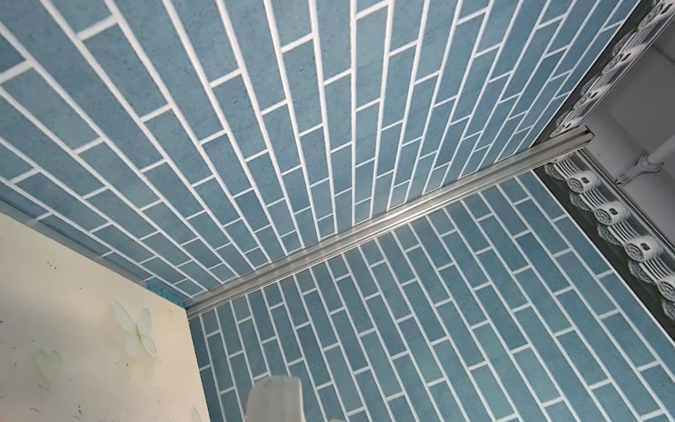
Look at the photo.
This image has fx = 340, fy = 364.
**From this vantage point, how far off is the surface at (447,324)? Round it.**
Maybe 73 cm.

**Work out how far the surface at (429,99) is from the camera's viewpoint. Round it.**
56 cm from the camera.

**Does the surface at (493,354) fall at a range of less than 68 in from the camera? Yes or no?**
yes

